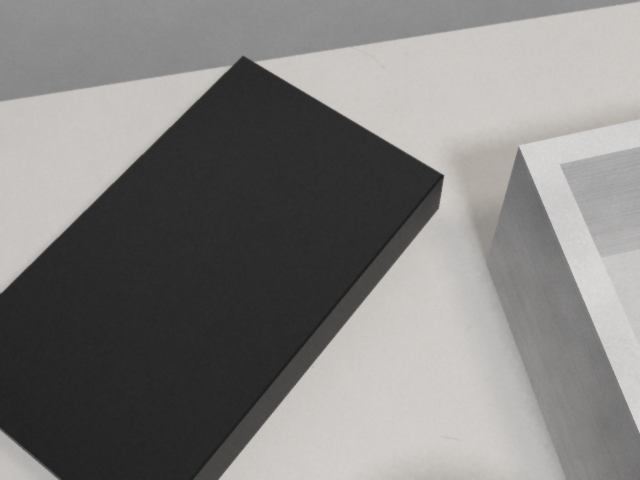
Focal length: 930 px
depth of point 422,213
A. 13.2 inches B. 6.2 inches
-> A.
depth of point 219,132
A. 13.5 inches B. 3.9 inches C. 7.2 inches D. 2.1 inches
-> A.
depth of point 613,319
A. 9.7 inches B. 17.8 inches
-> A.
depth of point 93,277
A. 12.4 inches B. 2.8 inches C. 26.3 inches D. 5.9 inches
-> A.
depth of point 496,199
A. 3.0 inches B. 1.4 inches C. 6.5 inches D. 14.0 inches
-> D.
